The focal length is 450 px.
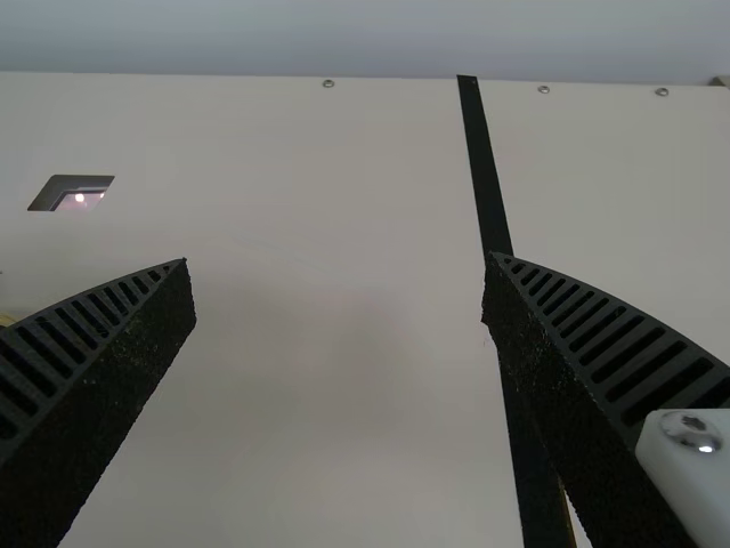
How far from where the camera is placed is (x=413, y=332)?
0.321 metres

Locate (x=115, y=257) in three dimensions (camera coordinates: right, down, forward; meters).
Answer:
(-0.206, -0.013, 0.367)

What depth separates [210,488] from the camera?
10.12 inches

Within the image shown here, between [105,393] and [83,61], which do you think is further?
[83,61]

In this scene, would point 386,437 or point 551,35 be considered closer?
point 386,437

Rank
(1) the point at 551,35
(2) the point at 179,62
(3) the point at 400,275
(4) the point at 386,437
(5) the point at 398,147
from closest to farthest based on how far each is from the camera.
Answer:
(4) the point at 386,437 → (3) the point at 400,275 → (5) the point at 398,147 → (1) the point at 551,35 → (2) the point at 179,62

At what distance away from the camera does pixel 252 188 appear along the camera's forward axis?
41.7 centimetres

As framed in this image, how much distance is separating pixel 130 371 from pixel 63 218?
38.0cm

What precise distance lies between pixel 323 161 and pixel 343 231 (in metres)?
0.096

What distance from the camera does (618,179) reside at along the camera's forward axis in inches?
16.63

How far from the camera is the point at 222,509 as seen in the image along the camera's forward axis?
0.250 m

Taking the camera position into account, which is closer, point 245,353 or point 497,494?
point 497,494

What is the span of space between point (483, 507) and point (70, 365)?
0.236 meters

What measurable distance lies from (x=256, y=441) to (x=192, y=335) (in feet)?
0.309

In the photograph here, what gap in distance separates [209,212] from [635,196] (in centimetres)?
38.8

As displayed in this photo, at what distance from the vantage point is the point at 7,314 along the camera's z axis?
33.2 centimetres

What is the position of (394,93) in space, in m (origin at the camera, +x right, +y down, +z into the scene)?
(0.032, -0.208, 0.516)

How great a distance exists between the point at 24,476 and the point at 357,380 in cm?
24.0

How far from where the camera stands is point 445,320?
1.072ft

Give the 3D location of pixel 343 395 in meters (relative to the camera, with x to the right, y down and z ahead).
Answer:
(-0.014, 0.079, 0.291)

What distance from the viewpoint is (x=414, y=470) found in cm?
26.2

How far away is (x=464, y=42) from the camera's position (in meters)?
0.550

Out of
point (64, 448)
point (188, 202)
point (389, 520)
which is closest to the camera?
point (64, 448)
